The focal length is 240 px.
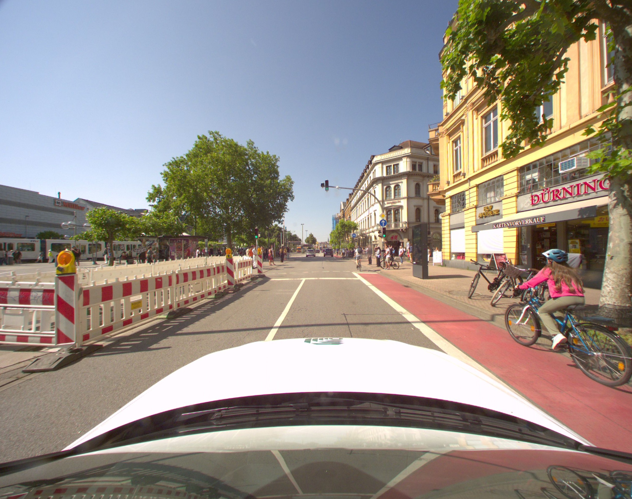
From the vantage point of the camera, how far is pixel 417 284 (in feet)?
30.8

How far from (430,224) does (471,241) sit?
24679mm

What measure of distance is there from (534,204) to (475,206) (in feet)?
12.5

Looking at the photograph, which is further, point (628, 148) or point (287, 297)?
point (287, 297)

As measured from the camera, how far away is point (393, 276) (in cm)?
1243

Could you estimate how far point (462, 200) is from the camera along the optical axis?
17047 millimetres

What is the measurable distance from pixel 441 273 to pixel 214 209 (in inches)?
1518

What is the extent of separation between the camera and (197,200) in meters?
27.7

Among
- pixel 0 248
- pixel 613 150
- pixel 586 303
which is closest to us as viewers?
pixel 586 303

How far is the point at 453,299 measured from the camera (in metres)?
6.73

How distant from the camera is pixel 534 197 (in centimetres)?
1028

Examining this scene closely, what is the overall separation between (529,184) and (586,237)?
3279mm

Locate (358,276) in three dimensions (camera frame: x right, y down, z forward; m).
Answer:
(2.00, 1.50, 12.47)

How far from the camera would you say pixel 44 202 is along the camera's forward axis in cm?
5671

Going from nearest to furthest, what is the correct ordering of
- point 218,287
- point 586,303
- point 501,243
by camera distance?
point 586,303
point 218,287
point 501,243

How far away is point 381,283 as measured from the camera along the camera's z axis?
1020 centimetres

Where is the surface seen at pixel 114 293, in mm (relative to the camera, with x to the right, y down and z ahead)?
(-3745, 810, 4302)

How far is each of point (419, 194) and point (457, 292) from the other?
109 feet

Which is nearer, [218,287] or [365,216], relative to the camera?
[218,287]

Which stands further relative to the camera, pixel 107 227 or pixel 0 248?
pixel 0 248

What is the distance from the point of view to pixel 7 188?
49517 mm

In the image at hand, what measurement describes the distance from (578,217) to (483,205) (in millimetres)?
3827

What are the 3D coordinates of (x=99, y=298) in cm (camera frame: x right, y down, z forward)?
(-376, 85, 402)
